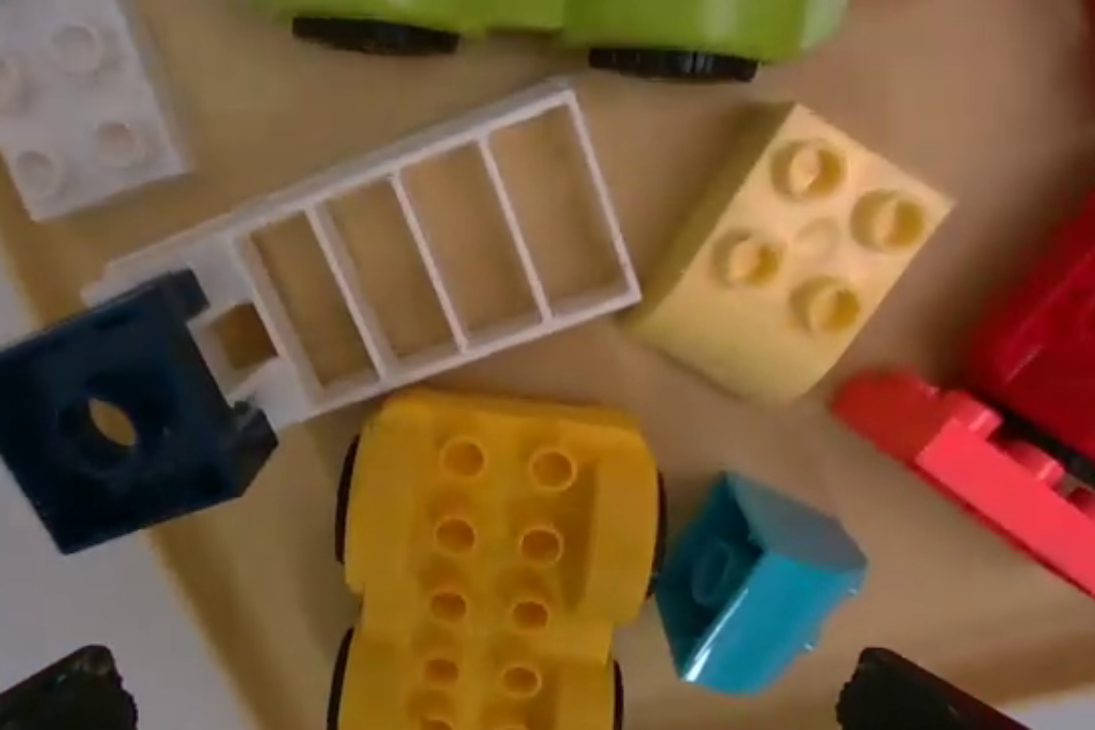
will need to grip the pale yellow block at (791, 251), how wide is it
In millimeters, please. 35mm.
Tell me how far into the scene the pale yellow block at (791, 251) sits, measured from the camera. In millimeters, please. 130mm.
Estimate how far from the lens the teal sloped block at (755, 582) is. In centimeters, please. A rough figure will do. 15cm.
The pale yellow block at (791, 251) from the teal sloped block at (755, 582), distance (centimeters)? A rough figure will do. 6cm.
